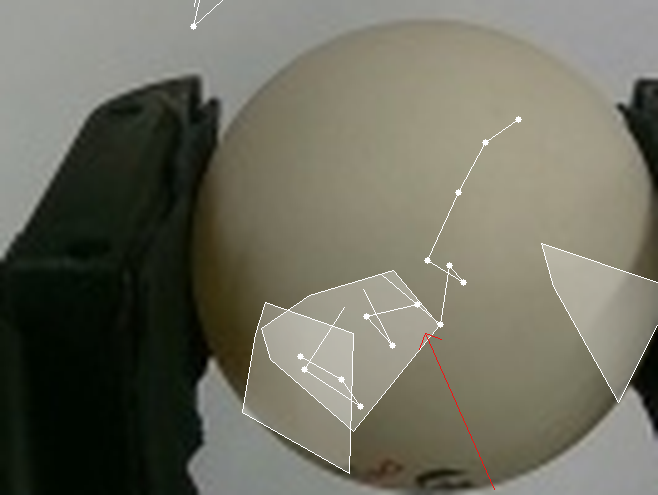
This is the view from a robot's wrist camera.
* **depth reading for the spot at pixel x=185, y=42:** 26 centimeters.
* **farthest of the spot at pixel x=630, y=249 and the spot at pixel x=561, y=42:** The spot at pixel x=561, y=42.
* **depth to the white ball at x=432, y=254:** 8 centimeters.
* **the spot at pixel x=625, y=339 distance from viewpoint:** 8 centimeters.
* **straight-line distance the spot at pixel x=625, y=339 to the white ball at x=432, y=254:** 2 centimeters.
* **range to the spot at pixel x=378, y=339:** 8 centimeters.
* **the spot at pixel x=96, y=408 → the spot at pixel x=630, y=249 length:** 4 centimeters.
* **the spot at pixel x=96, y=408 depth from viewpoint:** 8 centimeters.
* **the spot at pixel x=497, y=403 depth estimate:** 8 centimeters.
